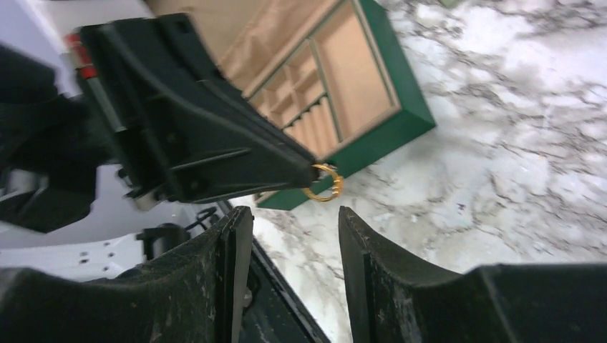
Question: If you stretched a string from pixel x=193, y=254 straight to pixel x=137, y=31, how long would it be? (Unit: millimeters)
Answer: 123 mm

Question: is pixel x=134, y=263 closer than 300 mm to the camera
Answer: No

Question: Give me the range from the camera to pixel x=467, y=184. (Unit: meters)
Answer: 0.271 m

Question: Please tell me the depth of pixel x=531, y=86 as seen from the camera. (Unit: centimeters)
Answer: 24.6 cm

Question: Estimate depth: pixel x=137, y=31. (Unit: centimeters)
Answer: 15.1 cm

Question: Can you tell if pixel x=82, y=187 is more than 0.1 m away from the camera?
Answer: Yes

